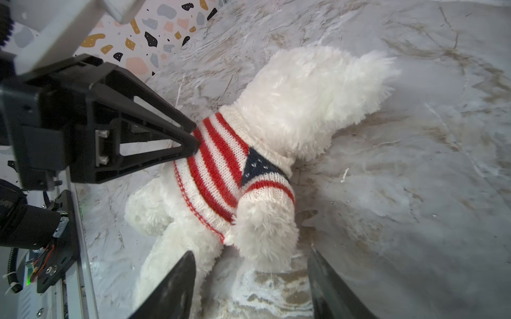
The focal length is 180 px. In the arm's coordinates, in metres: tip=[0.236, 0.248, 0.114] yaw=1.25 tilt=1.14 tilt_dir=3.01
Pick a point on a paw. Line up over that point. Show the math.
Paw: at (265, 230)
Where the gripper would land: (276, 270)
Gap right in the image: about 0.001 m
Gap up in the image: about 0.020 m
Image right, in the arm's axes = (cos(yaw), sin(yaw)) = (cos(1.25), sin(1.25)) = (0.315, 0.949)
Image up, in the arm's axes = (-sin(yaw), cos(yaw)) = (-0.949, 0.315)
Move = gap right * image right + gap up * image up = 0.001 * (0.315, 0.949) + 0.020 * (-0.949, 0.315) = (-0.019, 0.007) m
New position = tip + move = (0.236, 0.248) + (-0.019, 0.007) = (0.217, 0.255) m
Distance to move = sqrt((-0.019)^2 + 0.007^2) = 0.02025 m
Already lined up (within 0.02 m)? 0.02025 >= 0.02, so no
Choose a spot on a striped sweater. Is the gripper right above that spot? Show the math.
Striped sweater: at (235, 171)
Where the gripper would land: (276, 270)
Gap right in the image: about -0.018 m
Gap up in the image: about 0.064 m
Image right, in the arm's axes = (cos(yaw), sin(yaw)) = (cos(1.25), sin(1.25)) = (0.315, 0.949)
Image up, in the arm's axes = (-sin(yaw), cos(yaw)) = (-0.949, 0.315)
Move = gap right * image right + gap up * image up = -0.018 * (0.315, 0.949) + 0.064 * (-0.949, 0.315) = (-0.066, 0.003) m
New position = tip + move = (0.236, 0.248) + (-0.066, 0.003) = (0.170, 0.251) m
Distance to move = sqrt((-0.066)^2 + 0.003^2) = 0.066 m
Lined up (within 0.02 m)? 0.066 >= 0.02, so no
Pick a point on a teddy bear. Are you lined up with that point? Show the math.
Teddy bear: at (219, 198)
Where the gripper would land: (276, 270)
Gap right in the image: about -0.036 m
Gap up in the image: about 0.047 m
Image right, in the arm's axes = (cos(yaw), sin(yaw)) = (cos(1.25), sin(1.25)) = (0.315, 0.949)
Image up, in the arm's axes = (-sin(yaw), cos(yaw)) = (-0.949, 0.315)
Move = gap right * image right + gap up * image up = -0.036 * (0.315, 0.949) + 0.047 * (-0.949, 0.315) = (-0.056, -0.019) m
New position = tip + move = (0.236, 0.248) + (-0.056, -0.019) = (0.180, 0.229) m
Distance to move = sqrt((-0.056)^2 + (-0.019)^2) = 0.059 m
Lined up (within 0.02 m)? 0.059 >= 0.02, so no
